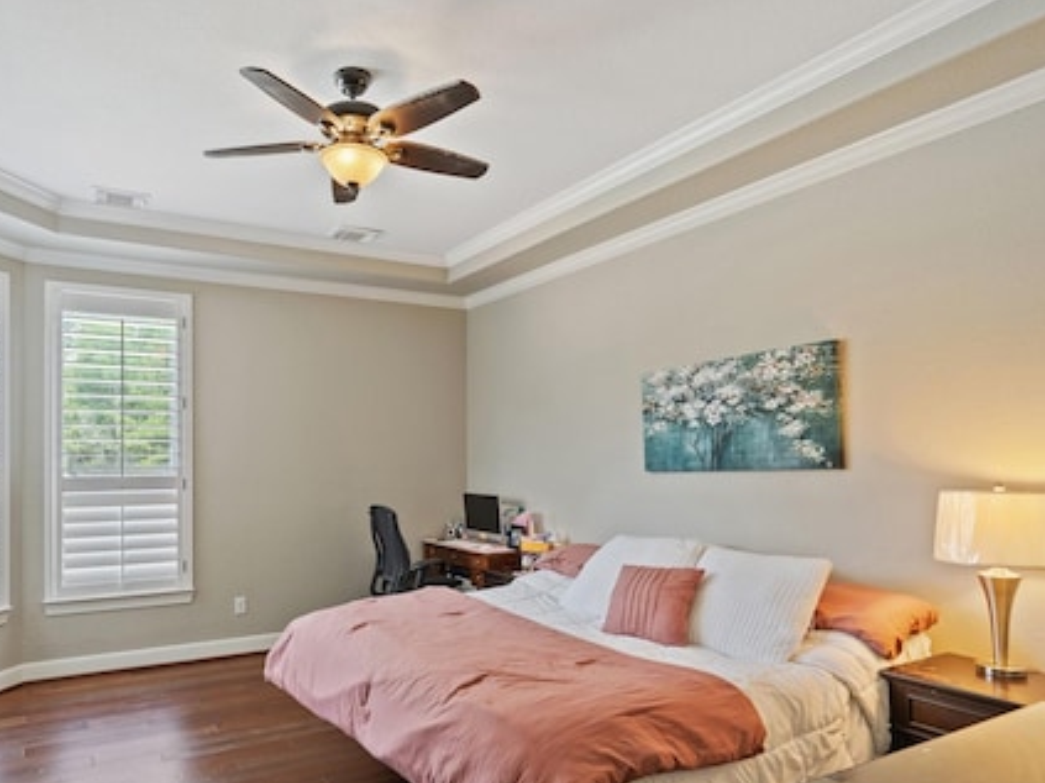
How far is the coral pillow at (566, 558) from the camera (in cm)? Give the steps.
Edges: (535, 570), (600, 545)
Actual span ~ 41.4 cm
Apparent span = sqrt((600 - 535)**2 + (570 - 545)**2) = 70 px
Focal length ~ 710 px
Distance from the camera = focal length * actual span / apparent span = 710 * 41.4 / 70 = 419.9 cm
